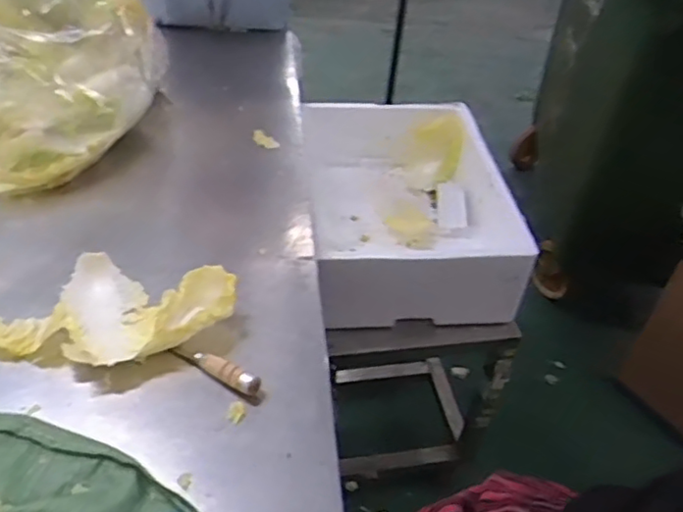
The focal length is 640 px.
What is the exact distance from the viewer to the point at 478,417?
142.2 cm

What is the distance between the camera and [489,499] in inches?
16.69

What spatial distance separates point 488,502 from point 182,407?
1.460 feet

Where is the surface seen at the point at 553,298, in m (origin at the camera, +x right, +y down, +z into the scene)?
(0.727, 0.146, 2.177)

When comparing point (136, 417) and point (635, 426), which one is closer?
point (136, 417)

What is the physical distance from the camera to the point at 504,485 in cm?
43.7

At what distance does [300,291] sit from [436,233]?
0.561 metres

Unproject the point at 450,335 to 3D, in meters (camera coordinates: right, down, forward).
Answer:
(0.212, 0.155, 1.236)

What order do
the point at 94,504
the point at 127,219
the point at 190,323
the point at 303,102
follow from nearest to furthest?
the point at 94,504 → the point at 190,323 → the point at 127,219 → the point at 303,102

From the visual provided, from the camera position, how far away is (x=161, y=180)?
4.012 ft

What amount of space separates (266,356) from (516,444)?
91.5cm

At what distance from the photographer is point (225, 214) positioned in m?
1.260

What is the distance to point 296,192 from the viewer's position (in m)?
1.239

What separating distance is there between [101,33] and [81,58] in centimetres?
6.2

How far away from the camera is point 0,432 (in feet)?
2.334

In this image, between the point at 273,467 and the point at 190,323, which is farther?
the point at 190,323

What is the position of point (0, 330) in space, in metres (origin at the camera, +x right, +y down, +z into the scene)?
(-0.445, 0.097, 0.831)

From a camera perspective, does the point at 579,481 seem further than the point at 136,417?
Yes

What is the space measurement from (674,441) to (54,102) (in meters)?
1.772

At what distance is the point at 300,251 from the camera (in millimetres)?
1059

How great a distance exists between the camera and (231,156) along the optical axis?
47.79 inches

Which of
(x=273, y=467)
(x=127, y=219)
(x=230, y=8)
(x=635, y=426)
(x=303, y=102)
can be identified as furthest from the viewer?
(x=635, y=426)

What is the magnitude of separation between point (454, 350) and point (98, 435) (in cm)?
73.4
